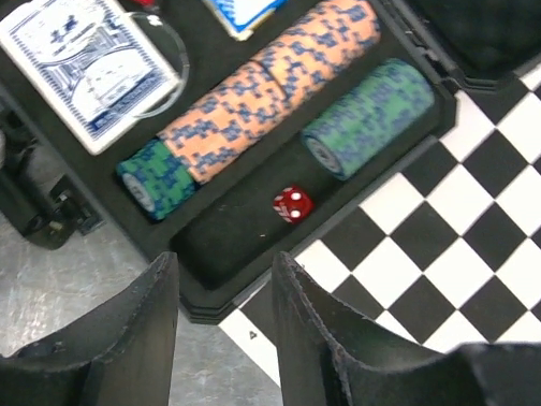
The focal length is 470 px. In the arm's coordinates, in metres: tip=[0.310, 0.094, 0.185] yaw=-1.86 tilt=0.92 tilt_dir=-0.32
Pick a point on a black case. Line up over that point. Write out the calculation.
Black case: pixel (483, 9)
Spot straight below the gripper: (219, 242)
Offset right in the picture ≈ 0.155 m
Offset up in the picture ≈ 0.139 m
Picture right, in the arm's axes = (cos(yaw), sin(yaw)) = (cos(-1.86), sin(-1.86)) = (-0.285, -0.958)
Picture up, in the arm's axes = (-sin(yaw), cos(yaw)) = (0.958, -0.285)
Move = offset right · picture right + offset up · picture up = 0.155 · (-0.285, -0.958) + 0.139 · (0.958, -0.285) = (0.089, -0.188) m
Target = tip + move = (0.310, 0.094) + (0.089, -0.188) = (0.399, -0.094) m
Distance to move = √(0.089² + (-0.188)²) = 0.208 m
Already lined up (within 0.02 m)? 0.208 ≥ 0.02, so no
